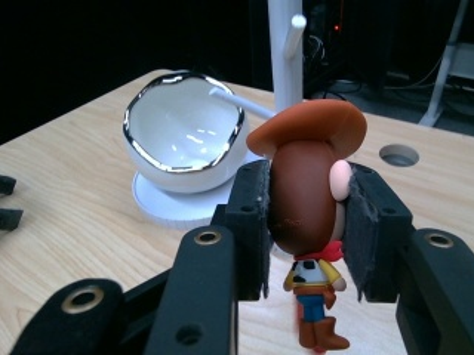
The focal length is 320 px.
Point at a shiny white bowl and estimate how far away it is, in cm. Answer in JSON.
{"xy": [185, 129], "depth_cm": 39.7}
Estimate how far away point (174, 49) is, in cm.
143.3
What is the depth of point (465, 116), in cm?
167.8
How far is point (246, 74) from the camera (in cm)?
183.2
